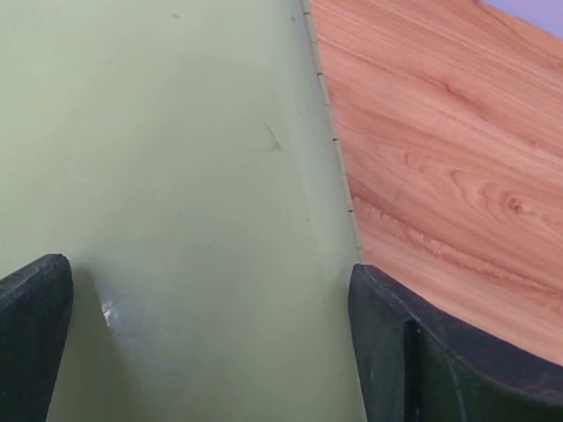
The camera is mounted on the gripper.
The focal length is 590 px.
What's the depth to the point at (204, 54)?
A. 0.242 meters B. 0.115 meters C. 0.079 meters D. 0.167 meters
D
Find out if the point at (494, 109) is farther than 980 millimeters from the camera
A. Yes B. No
B
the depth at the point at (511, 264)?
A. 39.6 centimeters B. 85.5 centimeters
A
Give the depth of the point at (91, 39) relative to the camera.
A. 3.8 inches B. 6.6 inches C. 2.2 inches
B
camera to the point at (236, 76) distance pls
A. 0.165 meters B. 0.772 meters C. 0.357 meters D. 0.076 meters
A
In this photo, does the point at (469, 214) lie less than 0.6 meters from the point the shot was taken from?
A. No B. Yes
B
